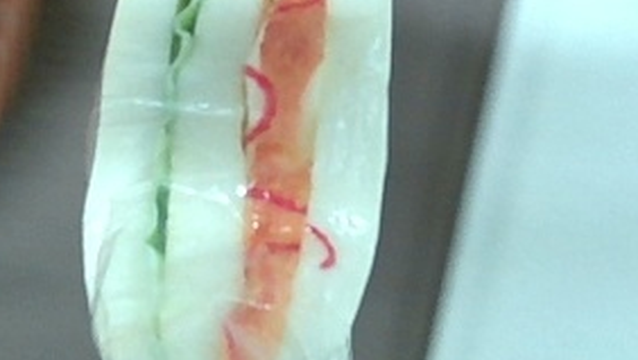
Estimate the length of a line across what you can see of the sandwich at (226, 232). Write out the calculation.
Real size ≈ 4.4 cm
Endpoints: (85, 217), (373, 249)
Size in pixels = √((373 - 85)² + (249 - 217)²) = 290 px
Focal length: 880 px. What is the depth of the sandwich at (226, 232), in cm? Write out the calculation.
Depth = focal length · real size / size in pixels = 880 · 4.4 / 290 = 13.4 cm
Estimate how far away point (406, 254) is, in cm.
32.7
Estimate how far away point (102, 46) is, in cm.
31.3
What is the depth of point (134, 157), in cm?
13.6
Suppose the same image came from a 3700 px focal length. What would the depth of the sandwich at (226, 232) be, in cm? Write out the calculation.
Depth = focal length · real size / size in pixels = 3700 · 4.4 / 290 = 56.1 cm
